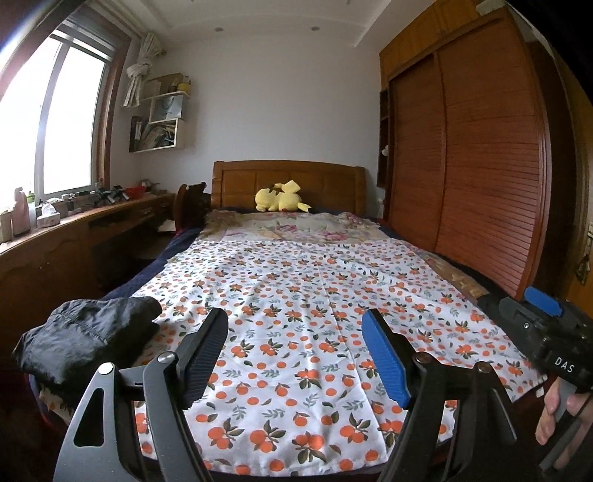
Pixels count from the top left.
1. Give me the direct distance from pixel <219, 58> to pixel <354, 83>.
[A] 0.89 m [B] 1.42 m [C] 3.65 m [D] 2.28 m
B
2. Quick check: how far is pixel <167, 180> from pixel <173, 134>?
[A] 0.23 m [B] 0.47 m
B
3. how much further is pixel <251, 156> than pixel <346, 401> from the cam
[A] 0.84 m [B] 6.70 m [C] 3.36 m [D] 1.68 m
D
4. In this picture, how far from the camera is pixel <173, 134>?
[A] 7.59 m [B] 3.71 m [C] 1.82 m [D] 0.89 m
C
